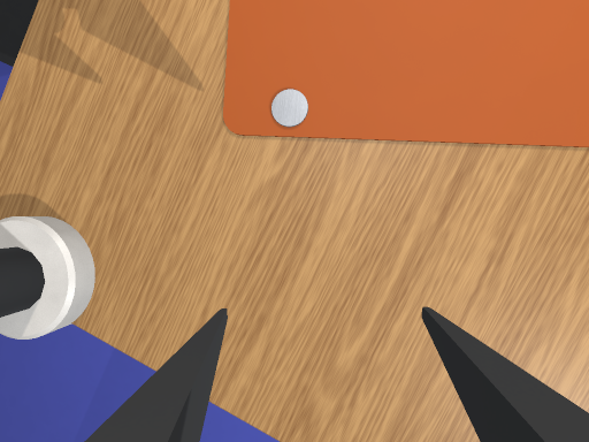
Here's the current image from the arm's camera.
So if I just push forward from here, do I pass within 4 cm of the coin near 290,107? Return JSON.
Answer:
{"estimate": false}
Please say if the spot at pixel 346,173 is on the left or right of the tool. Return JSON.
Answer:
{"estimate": "right"}
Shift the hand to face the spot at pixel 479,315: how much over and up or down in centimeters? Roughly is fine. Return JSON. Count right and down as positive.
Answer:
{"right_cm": 11, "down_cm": 7}
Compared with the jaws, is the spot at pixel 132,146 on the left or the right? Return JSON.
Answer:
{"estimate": "left"}
